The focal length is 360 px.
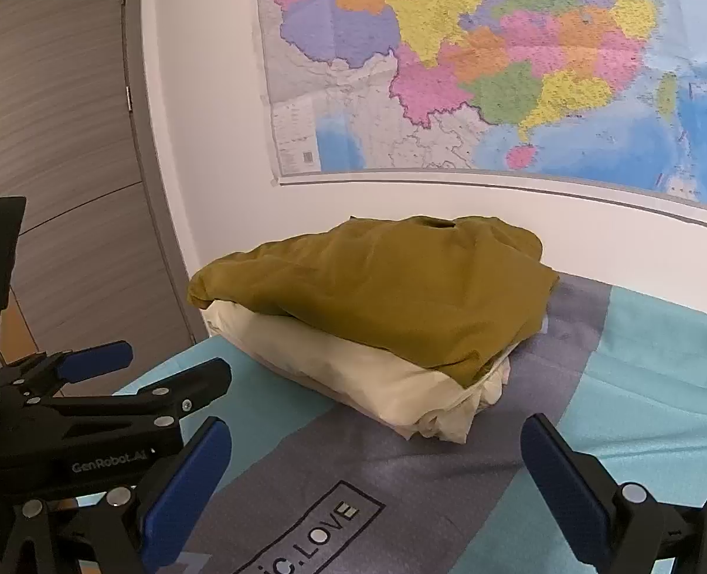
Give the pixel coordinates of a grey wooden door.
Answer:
(61, 144)

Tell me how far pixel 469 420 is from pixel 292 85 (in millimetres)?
591

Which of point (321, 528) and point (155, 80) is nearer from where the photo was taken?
point (321, 528)

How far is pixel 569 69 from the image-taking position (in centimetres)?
26.9

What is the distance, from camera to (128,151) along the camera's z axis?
1.049 meters

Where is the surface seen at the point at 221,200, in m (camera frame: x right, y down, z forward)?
(-0.359, -0.245, 0.924)

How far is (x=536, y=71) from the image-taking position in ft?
0.969

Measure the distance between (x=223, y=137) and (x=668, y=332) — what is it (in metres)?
0.944

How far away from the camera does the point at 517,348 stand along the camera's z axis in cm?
31.4

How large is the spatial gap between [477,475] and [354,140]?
0.474m

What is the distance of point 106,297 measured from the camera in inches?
43.29

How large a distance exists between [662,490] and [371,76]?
554mm

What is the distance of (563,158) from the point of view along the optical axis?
1.059ft

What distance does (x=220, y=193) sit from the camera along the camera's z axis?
91.5 centimetres

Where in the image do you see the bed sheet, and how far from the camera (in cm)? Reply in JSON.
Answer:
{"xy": [430, 526], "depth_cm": 17.7}

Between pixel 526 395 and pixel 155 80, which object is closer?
pixel 526 395

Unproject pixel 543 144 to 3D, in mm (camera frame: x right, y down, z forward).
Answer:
(201, -162, 332)

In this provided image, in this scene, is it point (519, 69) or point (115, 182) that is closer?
point (519, 69)

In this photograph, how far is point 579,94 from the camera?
275 mm
